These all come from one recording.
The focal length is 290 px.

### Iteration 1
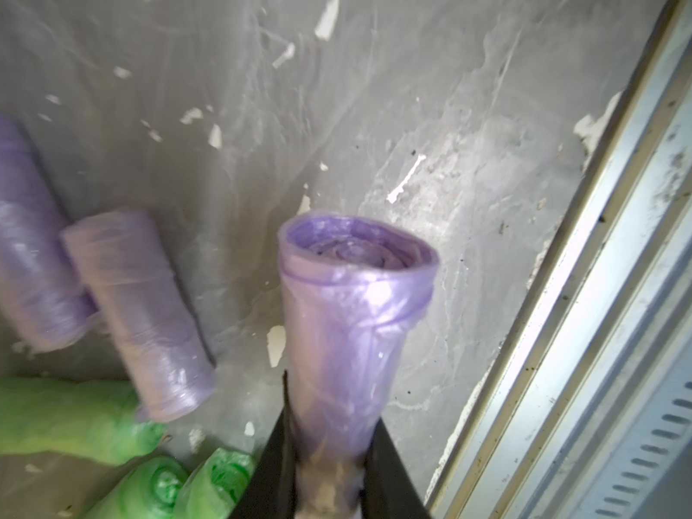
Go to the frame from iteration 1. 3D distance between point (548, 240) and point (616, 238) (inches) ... 1.3
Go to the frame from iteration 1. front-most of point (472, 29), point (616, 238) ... point (472, 29)

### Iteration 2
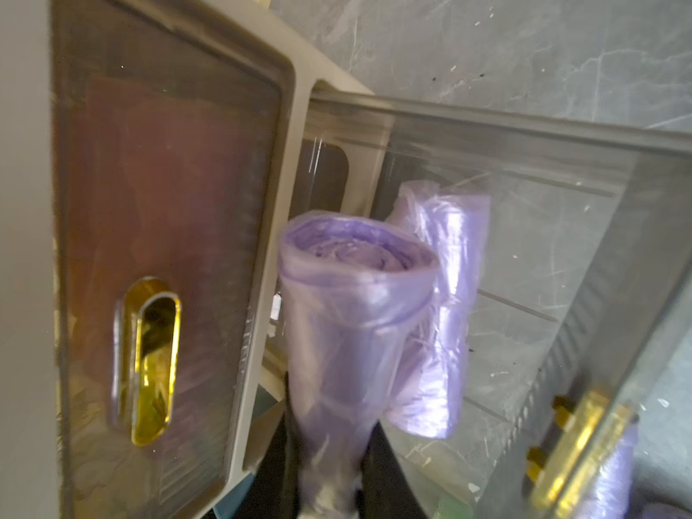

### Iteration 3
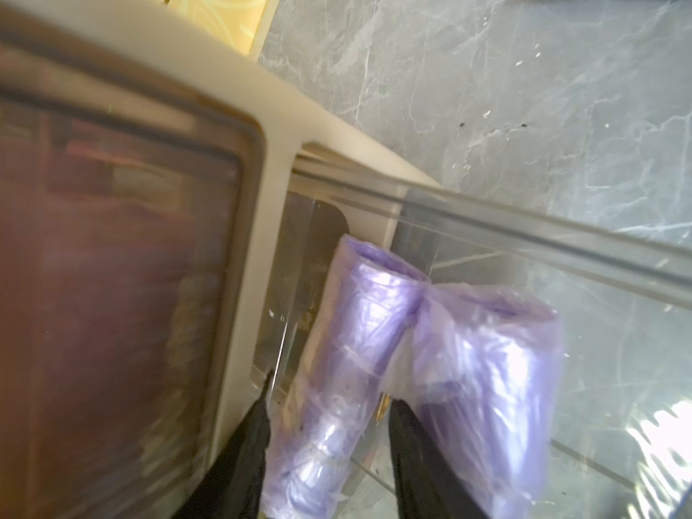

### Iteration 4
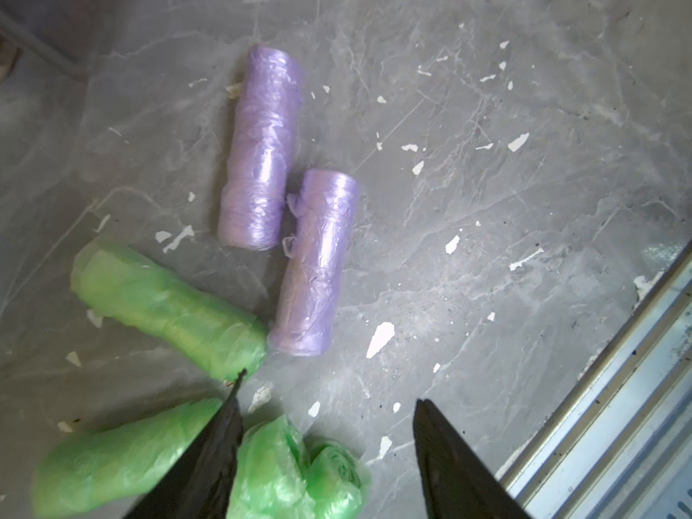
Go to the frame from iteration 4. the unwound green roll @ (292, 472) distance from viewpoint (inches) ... 6.5
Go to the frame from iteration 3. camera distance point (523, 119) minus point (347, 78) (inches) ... -2.3
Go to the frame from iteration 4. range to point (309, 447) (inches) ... 7.9
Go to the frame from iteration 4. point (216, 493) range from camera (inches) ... 3.1
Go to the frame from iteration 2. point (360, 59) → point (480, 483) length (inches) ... 13.7
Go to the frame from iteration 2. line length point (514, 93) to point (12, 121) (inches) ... 9.8
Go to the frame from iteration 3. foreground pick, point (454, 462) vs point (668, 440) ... point (454, 462)
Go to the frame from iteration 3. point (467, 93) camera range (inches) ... 7.3
